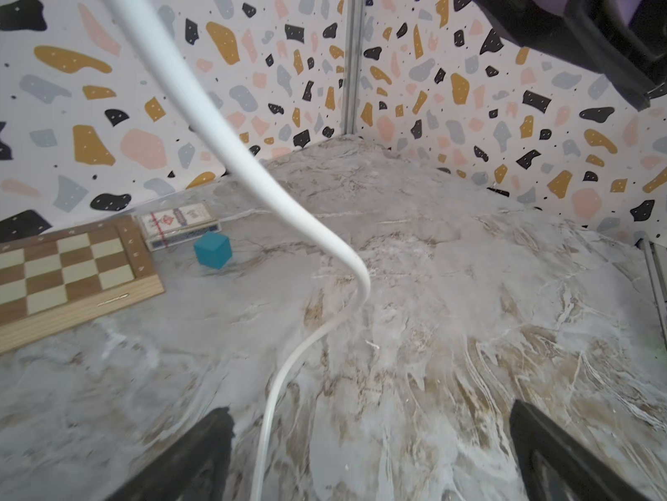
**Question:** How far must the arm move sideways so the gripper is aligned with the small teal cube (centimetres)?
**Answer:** 19.4 centimetres to the left

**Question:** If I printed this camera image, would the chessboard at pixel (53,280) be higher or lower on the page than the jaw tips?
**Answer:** higher

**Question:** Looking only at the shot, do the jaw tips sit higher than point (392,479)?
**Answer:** yes

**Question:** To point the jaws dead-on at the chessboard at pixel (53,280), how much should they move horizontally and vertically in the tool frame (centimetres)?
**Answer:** 31.1 centimetres to the left; 5.1 centimetres down

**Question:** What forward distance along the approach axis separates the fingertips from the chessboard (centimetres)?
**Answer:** around 17.4 centimetres

